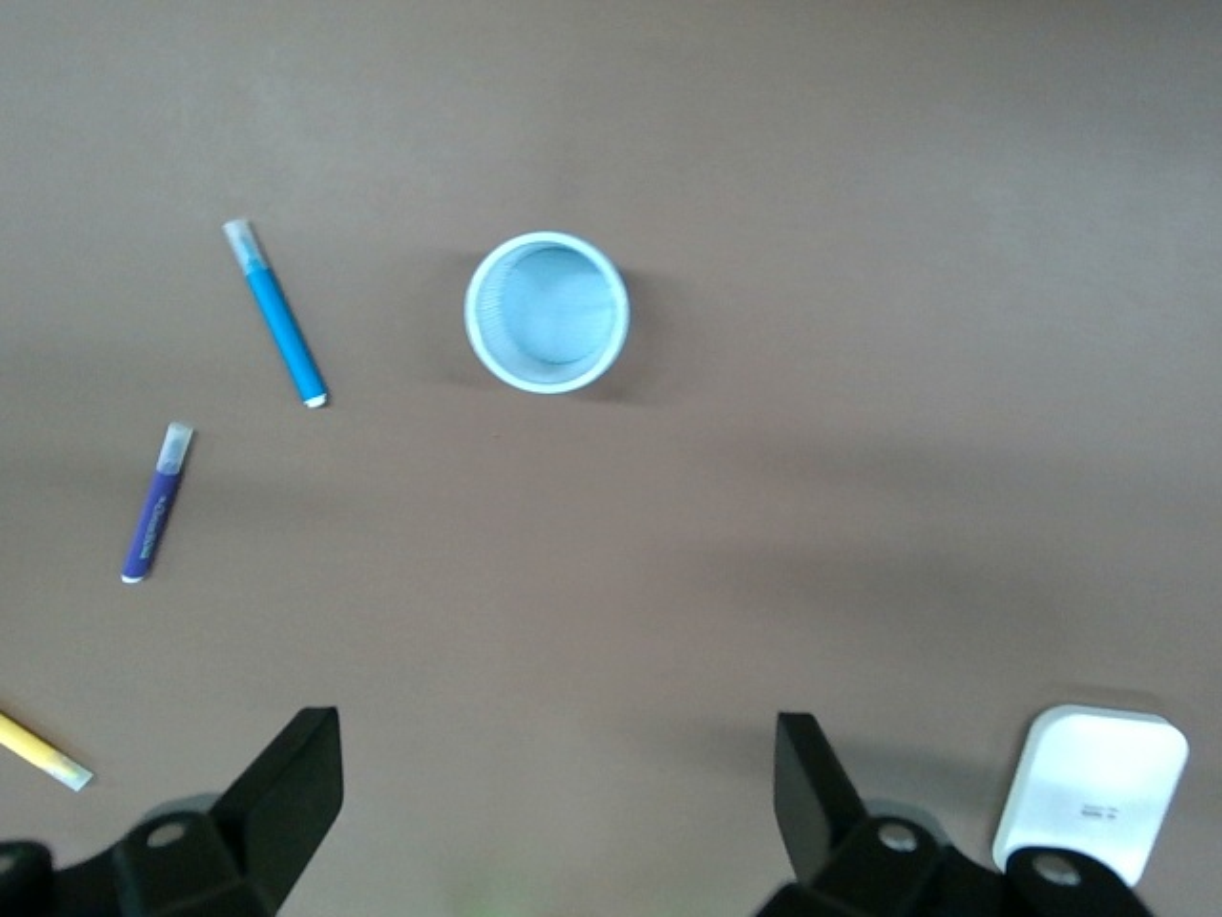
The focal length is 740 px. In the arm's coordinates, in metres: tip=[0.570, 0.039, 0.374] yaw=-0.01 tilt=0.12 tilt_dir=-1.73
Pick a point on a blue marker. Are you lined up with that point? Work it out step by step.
Blue marker: at (287, 335)
Spot straight below the gripper: (604, 424)
Gap right in the image ≈ -0.219 m
Gap up in the image ≈ 0.066 m
Image right, in the arm's axes = (cos(yaw), sin(yaw)) = (cos(-0.01), sin(-0.01)) = (1.000, -0.010)
Image up, in the arm's axes = (-sin(yaw), cos(yaw)) = (0.010, 1.000)
Move = gap right × image right + gap up × image up = -0.219 × (1.000, -0.010) + 0.066 × (0.010, 1.000) = (-0.218, 0.068) m
Goal = tip + move = (0.570, 0.039) + (-0.218, 0.068) = (0.352, 0.107) m
Distance to move = √((-0.218)² + 0.068²) = 0.228 m
Lined up (within 0.02 m)? 0.228 ≥ 0.02, so no
